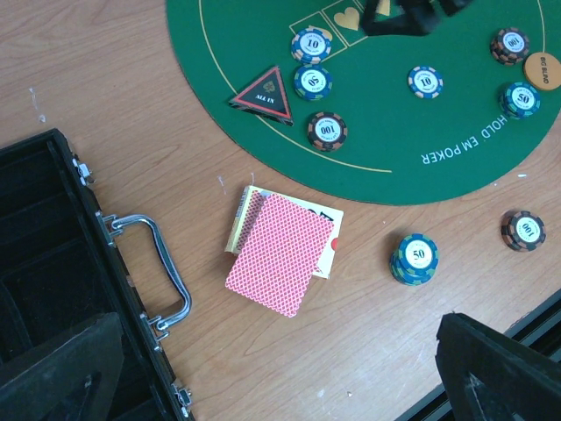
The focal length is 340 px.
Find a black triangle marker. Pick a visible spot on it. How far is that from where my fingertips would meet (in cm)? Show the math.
Where the fingertips would meet: at (279, 335), depth: about 9.5 cm
Black triangle marker: at (264, 98), depth: about 34.7 cm
Forward = object depth - fingertip depth = 34.7 - 9.5 = 25.2 cm
Right of the fingertips: about -1.4 cm
Down from the fingertips: about -14.9 cm
Straight-line distance = sqrt(forward^2 + right^2 + down^2) = sqrt(25.2^2 + (-1.4)^2 + (-14.9)^2) = 29.3 cm
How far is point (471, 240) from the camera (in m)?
0.352
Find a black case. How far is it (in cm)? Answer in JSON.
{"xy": [63, 269], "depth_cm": 29.3}
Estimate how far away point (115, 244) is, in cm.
30.2
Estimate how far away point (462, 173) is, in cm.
36.6
